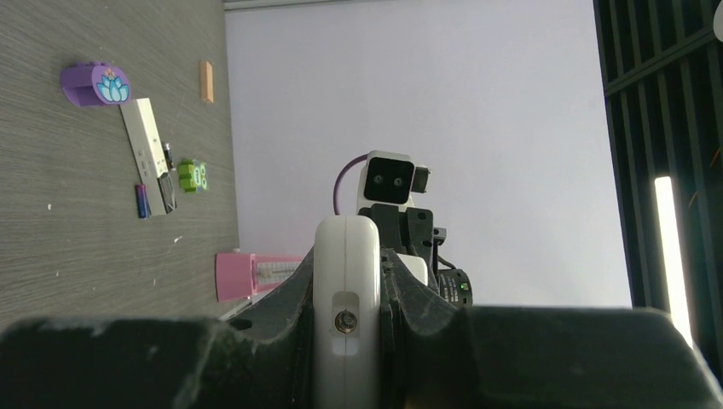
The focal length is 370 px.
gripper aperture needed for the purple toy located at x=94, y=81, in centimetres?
4.2 centimetres
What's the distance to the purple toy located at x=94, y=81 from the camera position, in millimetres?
362 millimetres or so.
